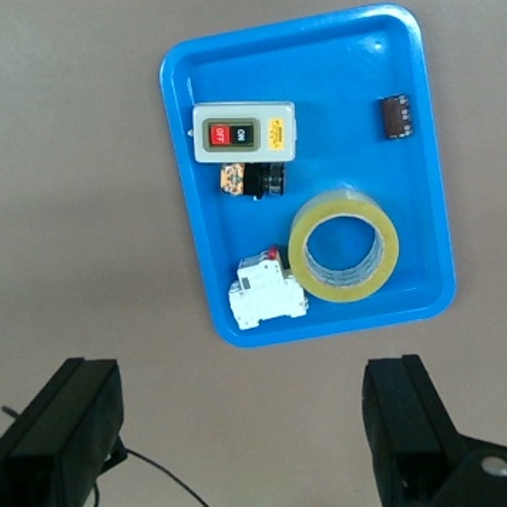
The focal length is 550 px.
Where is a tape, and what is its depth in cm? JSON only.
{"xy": [356, 282], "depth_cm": 57.5}
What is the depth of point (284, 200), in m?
0.60
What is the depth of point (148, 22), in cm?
57.3
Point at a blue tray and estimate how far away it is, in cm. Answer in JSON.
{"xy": [332, 64], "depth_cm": 57.5}
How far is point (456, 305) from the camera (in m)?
0.62
